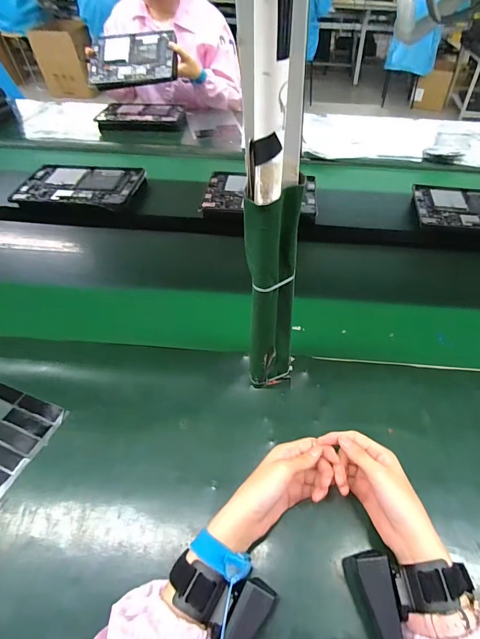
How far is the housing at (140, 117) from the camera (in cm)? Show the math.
Edges: (94, 118), (186, 119)
Physical size ≈ 28.8 cm
Size in pixels = √((186 - 94)² + (119 - 118)²) = 92 px
Focal length ≈ 340 px
Distance from the camera = focal length × physical size / size in pixels = 340 × 28.8 / 92 = 106.4 cm
